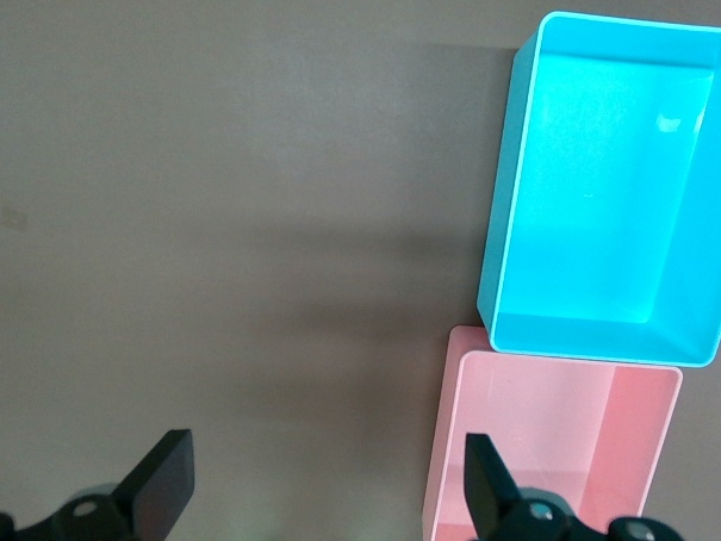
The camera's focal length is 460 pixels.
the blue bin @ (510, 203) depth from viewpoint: 0.447m
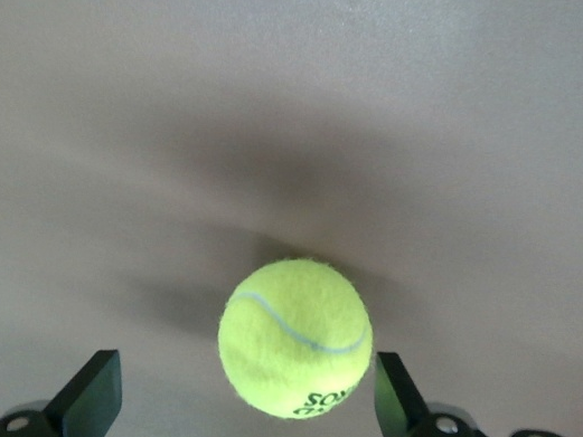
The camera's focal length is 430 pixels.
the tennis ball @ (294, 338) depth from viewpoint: 0.167m
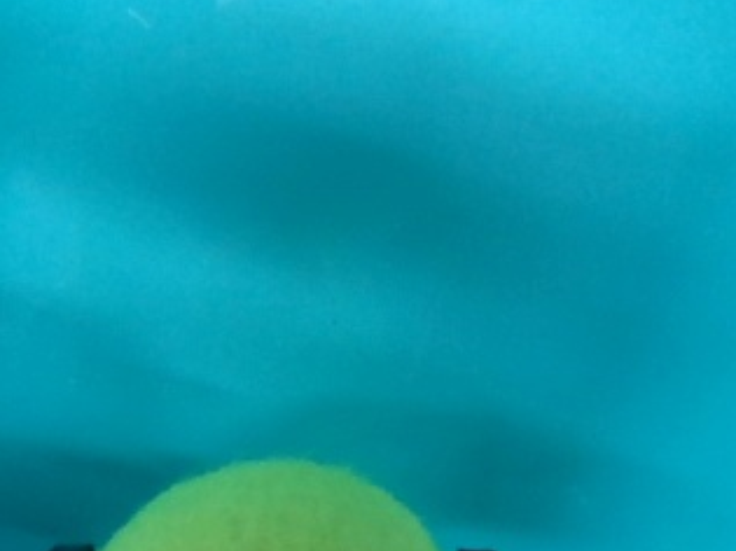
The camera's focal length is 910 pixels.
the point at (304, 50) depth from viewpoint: 0.178m
